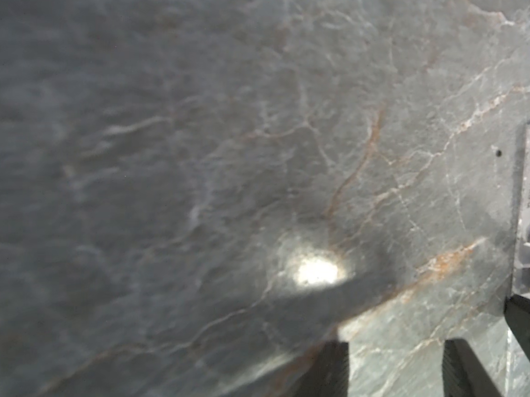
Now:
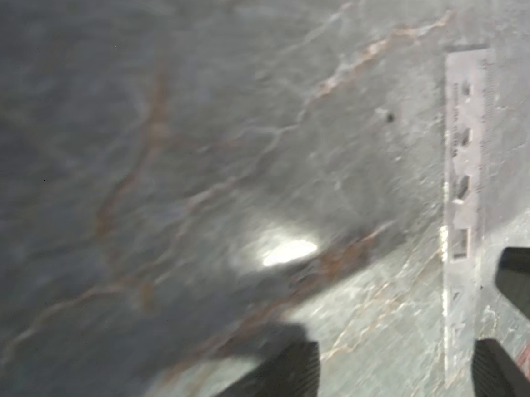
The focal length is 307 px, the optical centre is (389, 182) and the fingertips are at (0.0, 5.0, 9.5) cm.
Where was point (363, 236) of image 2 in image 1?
[465, 246]
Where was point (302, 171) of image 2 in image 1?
[440, 187]
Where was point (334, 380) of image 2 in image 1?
[425, 367]
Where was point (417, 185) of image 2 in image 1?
[507, 210]
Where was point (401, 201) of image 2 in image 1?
[494, 222]
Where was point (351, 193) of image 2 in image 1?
[464, 210]
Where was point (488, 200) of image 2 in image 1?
out of view
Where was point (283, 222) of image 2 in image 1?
[420, 224]
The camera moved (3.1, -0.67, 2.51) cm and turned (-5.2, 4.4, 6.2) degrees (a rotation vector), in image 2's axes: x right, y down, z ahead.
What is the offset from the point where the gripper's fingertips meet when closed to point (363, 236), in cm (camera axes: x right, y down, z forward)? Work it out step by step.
Same point in image 1: (465, 246)
Lens distortion: small
With the camera's turn undone = (465, 246) rotated by (5.2, -4.4, -6.2) degrees = (444, 210)
Shift in x = 444 − 363 = 81 px
Pixels from centre = 444 − 389 = 55 px
Depth = (focal length × move right − pixels from centre × move ahead) / shift = (307 × 3.1 − 55 × 2.51) / 81 = (951.7 − 138.05) / 81 = 813.65 / 81 = 10.0 cm
Right of the camera ≈ -0.8 cm
Down from the camera ≈ 1.6 cm
From the fingertips = (right, down, depth) − fingertips = (-0.8, 1.6, 10.0) − (0.0, 5.0, 9.5) = (-0.8, -3.4, 0.5) cm
Is that point where the fingertips would close? no
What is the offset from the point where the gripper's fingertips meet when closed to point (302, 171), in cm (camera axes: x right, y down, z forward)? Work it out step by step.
Same point in image 1: (440, 187)
Lens distortion: small
With the camera's turn undone = (440, 187) rotated by (5.2, -4.4, -6.2) degrees = (415, 155)
Shift in x = 415 − 302 = 113 px
Pixels from centre = 415 − 389 = 26 px
Depth = (focal length × move right − pixels from centre × move ahead) / shift = (307 × 3.1 − 26 × 2.51) / 113 = (951.7 − 65.26) / 113 = 886.44 / 113 = 7.8 cm
Right of the camera = (x − centre x) × depth / focal length = (302 − 389) × 7.8 / 307 = -2.2 cm
Down from the camera = (y − centre y) × depth / focal length = (171 − 182) × 7.8 / 307 = -0.3 cm
From the fingertips = (right, down, depth) − fingertips = (-2.2, -0.3, 7.8) − (0.0, 5.0, 9.5) = (-2.2, -5.3, -1.7) cm
Is that point where the fingertips would close? no
